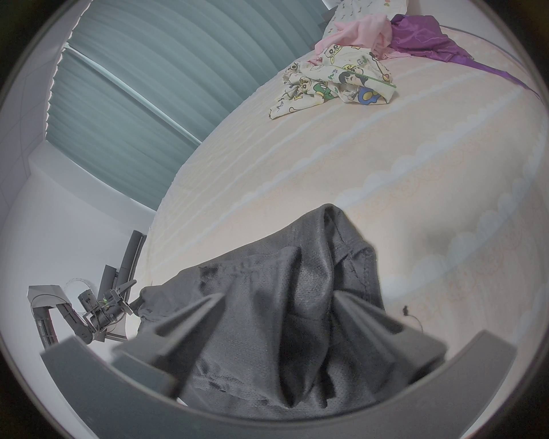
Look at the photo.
Depth of the spot at pixel (368, 277) from the viewer? (Unit: centimetres) Answer in a sentence.
Answer:
The camera sees the spot at pixel (368, 277) at a depth of 7.9 centimeters.
Can you tell if the spot at pixel (159, 173) is more than 330 centimeters away from the camera?
Answer:
no
Is the spot at pixel (173, 159) more remote from the camera than the spot at pixel (199, 170)?
Answer:
yes
Which sits further from the lens, the spot at pixel (298, 236) or the spot at pixel (159, 231)? Answer in a sentence.
Answer:
Of the spot at pixel (159, 231) and the spot at pixel (298, 236), the one with the larger depth is the spot at pixel (159, 231).
is the camera less than 18 centimeters away from the spot at pixel (326, 314)
Answer:
yes
Now find how far the spot at pixel (159, 173) is from the spot at pixel (159, 231). (Unit: centimetres) Answer in a sentence.
Answer:
The Euclidean distance from the spot at pixel (159, 231) to the spot at pixel (159, 173) measures 152.5 centimeters.
How much is the distance from the spot at pixel (368, 277) to the spot at pixel (298, 236)? (Unit: centimetres) Answer in a sentence.
Answer:
In the real scene, the spot at pixel (368, 277) and the spot at pixel (298, 236) are separated by 6.1 centimeters, point to point.
